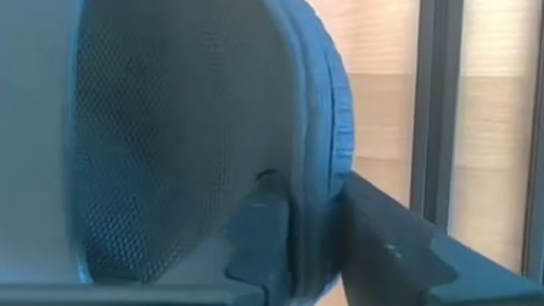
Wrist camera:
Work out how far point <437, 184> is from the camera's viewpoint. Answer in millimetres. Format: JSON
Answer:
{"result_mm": 250}
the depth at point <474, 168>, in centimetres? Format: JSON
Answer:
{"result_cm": 24.6}
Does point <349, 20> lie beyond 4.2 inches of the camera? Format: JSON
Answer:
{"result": true}
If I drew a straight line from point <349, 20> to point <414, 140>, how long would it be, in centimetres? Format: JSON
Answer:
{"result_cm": 7.5}
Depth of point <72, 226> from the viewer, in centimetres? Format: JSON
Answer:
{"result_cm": 10.1}
